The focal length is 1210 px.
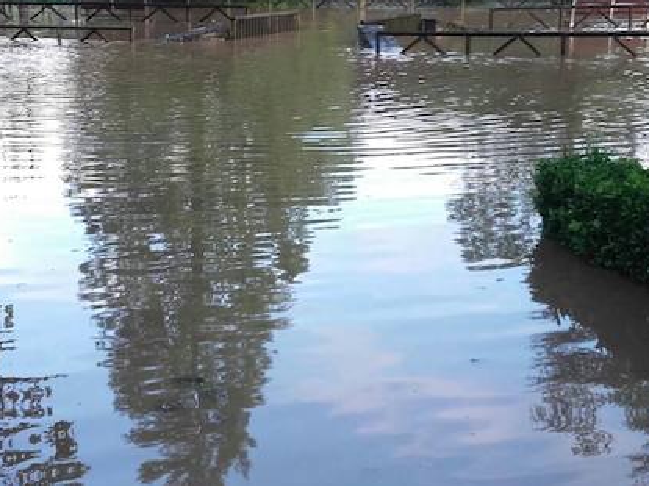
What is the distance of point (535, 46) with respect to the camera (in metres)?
33.7

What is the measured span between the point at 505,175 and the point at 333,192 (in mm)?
2269

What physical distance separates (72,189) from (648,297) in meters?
6.43

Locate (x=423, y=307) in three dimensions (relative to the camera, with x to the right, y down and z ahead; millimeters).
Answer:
(697, 453, 8627)

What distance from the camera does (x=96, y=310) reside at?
8.47 m

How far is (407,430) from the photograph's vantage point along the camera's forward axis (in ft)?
21.1

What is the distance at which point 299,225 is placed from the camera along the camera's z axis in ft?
36.7

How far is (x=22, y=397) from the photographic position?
22.4 ft

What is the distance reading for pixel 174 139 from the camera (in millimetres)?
16348

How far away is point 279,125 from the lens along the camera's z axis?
1781cm

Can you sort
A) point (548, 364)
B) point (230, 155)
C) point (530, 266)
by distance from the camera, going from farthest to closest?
point (230, 155), point (530, 266), point (548, 364)

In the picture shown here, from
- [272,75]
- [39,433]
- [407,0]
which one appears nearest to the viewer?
[39,433]

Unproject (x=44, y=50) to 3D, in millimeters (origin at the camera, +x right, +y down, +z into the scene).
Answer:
(-7307, -5022, 31358)

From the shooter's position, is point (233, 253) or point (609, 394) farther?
point (233, 253)

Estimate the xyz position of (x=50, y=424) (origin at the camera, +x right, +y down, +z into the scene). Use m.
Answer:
(-1.46, 0.96, 6.44)

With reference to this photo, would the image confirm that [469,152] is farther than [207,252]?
Yes

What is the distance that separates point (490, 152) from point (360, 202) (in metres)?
3.79

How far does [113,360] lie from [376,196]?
5.64 meters

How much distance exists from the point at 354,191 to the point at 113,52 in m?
19.4

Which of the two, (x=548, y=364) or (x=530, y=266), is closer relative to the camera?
(x=548, y=364)

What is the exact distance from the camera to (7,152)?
15184 millimetres

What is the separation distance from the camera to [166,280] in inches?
364

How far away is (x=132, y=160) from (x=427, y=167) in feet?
11.8
